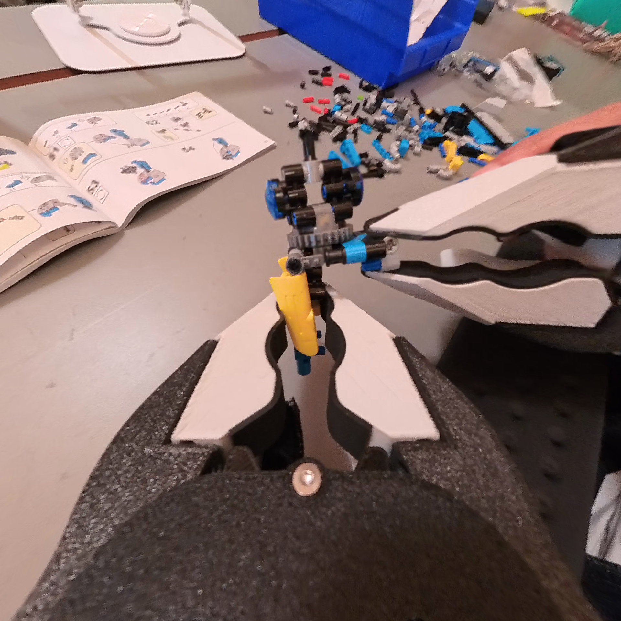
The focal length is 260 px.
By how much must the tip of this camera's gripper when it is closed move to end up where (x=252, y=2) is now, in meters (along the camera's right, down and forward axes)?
(-0.103, -0.533, 0.310)

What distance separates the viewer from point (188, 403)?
0.070 m

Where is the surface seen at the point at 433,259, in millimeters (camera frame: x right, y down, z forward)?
(117, -49, 248)

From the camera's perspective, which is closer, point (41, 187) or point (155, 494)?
point (155, 494)

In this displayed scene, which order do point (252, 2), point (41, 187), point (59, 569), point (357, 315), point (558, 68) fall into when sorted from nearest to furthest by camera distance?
point (59, 569), point (357, 315), point (41, 187), point (252, 2), point (558, 68)

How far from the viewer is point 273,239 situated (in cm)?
22.9

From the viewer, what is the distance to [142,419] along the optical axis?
0.219ft

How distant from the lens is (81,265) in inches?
7.47

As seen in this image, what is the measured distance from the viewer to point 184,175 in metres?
0.234

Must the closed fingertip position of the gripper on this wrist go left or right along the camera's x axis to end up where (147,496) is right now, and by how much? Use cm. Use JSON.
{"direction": "left", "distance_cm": 3.3}

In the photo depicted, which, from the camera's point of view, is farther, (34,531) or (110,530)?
(34,531)

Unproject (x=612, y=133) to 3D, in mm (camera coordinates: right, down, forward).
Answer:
(95, -56, 82)

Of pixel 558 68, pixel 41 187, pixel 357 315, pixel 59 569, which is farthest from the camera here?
pixel 558 68

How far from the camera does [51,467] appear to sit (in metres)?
0.137

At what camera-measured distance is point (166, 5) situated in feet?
1.261

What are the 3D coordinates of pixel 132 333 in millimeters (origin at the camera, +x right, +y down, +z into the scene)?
(-119, 15, 174)

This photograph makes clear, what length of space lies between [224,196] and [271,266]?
0.089m

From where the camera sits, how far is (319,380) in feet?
0.588

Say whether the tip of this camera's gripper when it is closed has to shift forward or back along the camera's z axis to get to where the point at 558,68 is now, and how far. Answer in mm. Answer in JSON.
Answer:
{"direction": "forward", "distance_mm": 357}

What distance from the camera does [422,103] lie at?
1.276 ft

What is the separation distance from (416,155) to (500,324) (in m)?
0.291

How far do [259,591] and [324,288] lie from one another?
99 mm

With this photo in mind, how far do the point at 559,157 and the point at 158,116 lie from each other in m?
0.342

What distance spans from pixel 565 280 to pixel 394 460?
104mm

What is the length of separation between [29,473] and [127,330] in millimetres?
84

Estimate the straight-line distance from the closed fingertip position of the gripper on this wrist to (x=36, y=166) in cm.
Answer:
24.2

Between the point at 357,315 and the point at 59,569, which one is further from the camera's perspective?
the point at 357,315
